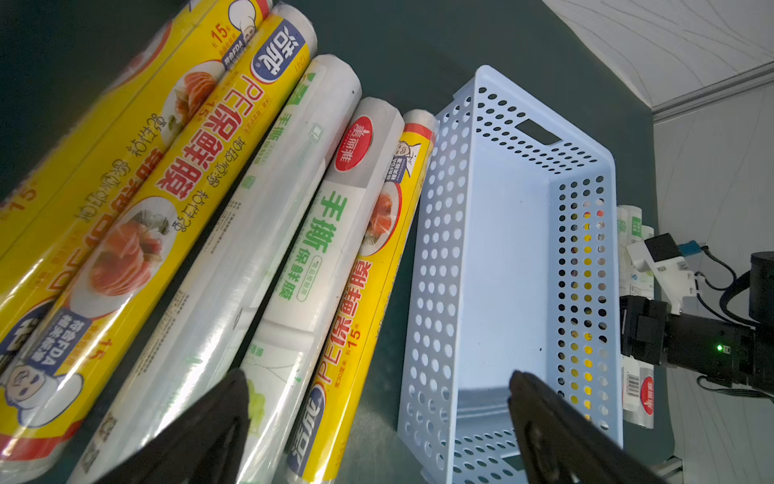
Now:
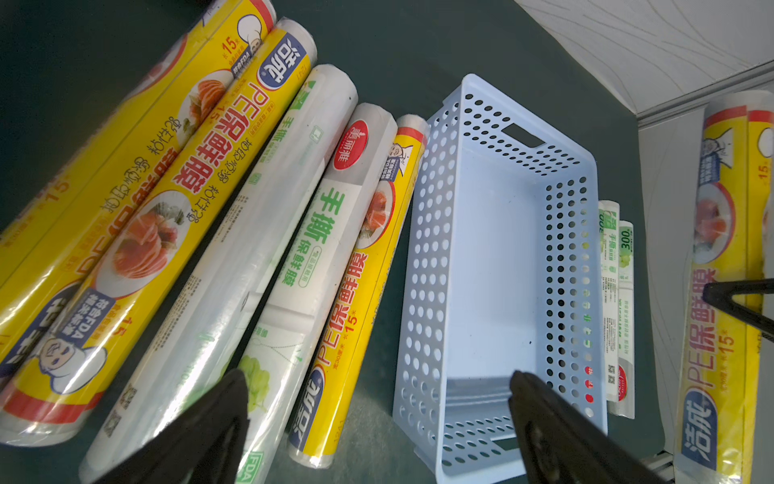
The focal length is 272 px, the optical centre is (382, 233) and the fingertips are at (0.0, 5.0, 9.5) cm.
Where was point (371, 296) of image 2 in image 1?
[375, 308]
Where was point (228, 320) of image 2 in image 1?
[218, 339]
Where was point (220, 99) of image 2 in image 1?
[210, 93]
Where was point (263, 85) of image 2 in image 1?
[257, 77]
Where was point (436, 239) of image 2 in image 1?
[446, 245]
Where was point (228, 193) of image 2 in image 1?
[219, 198]
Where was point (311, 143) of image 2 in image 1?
[311, 142]
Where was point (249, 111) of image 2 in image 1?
[242, 107]
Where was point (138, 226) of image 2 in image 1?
[117, 237]
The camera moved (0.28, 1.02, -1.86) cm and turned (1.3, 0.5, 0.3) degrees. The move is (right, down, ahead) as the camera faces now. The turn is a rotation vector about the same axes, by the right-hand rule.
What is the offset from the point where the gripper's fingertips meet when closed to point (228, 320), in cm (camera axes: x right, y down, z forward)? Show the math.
Same point in image 1: (218, 339)
Lens distortion: small
With the camera's turn undone = (218, 339) rotated by (-1.3, -0.5, -0.3) degrees = (214, 348)
Disparity in y = 348 − 320 = 28 px
Pixels from centre = 348 − 233 = 115 px
Depth = (focal length × move down − pixels from centre × move ahead) ÷ disparity = (272 × 1.02 − 115 × (-1.86)) ÷ 28 = (277.44 − (-213.9)) ÷ 28 = 491.34 ÷ 28 = 17.5 cm
Right of the camera ≈ -9.9 cm
Down from the camera ≈ 5.2 cm
From the fingertips = (right, down, depth) − fingertips = (-9.9, 5.2, 17.5) − (0.0, 5.0, 9.5) = (-9.9, 0.2, 8.0) cm
Between the fingers? no
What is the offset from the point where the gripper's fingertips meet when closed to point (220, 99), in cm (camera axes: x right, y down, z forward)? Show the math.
Same point in image 1: (210, 93)
Lens distortion: small
With the camera's turn undone = (210, 93) rotated by (-1.3, -0.5, -0.3) degrees = (208, 101)
Disparity in x = 208 − 220 = -12 px
Pixels from centre = 208 − 382 = -174 px
Depth = (focal length × move right − pixels from centre × move ahead) ÷ disparity = (272 × 0.28 − (-174) × (-1.86)) ÷ (-12) = (76.16 − 323.64) ÷ (-12) = -247.48 ÷ (-12) = 20.6 cm
Right of the camera ≈ -12.2 cm
Down from the camera ≈ -9.6 cm
From the fingertips = (right, down, depth) − fingertips = (-12.2, -9.6, 20.6) − (0.0, 5.0, 9.5) = (-12.2, -14.6, 11.1) cm
Between the fingers? no
